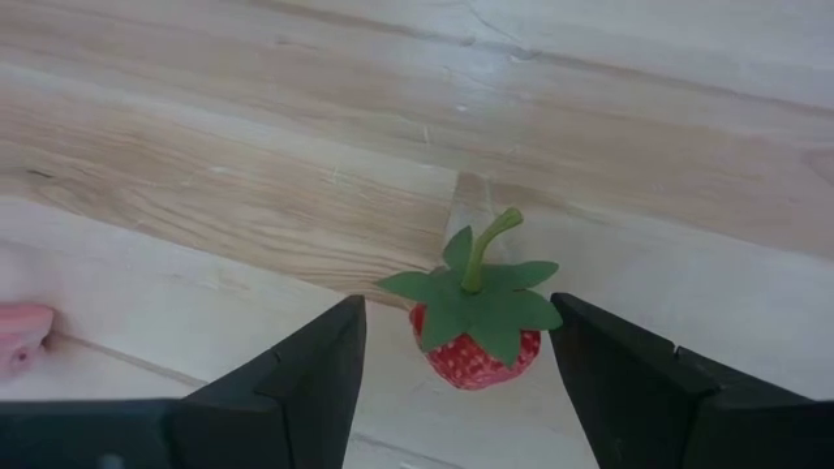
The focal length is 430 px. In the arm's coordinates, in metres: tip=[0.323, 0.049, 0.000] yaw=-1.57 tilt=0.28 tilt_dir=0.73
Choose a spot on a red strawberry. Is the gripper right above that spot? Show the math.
Red strawberry: pixel (474, 336)
Where the gripper would land: (459, 308)
Gap right in the image ≈ 0.005 m
Gap up in the image ≈ 0.000 m
Image right, in the arm's axes = (cos(yaw), sin(yaw)) = (cos(-1.57), sin(-1.57)) = (0.001, -1.000)
Image up, in the arm's axes = (-sin(yaw), cos(yaw)) = (1.000, 0.001)
Move = gap right · image right + gap up · image up = 0.005 · (0.001, -1.000) + 0.000 · (1.000, 0.001) = (0.000, -0.005) m
Target = tip + move = (0.323, 0.049) + (0.000, -0.005) = (0.323, 0.044) m
Length of the move = √(0.000² + (-0.005)²) = 0.005 m
Lined up (within 0.02 m)? 0.005 < 0.02, so yes
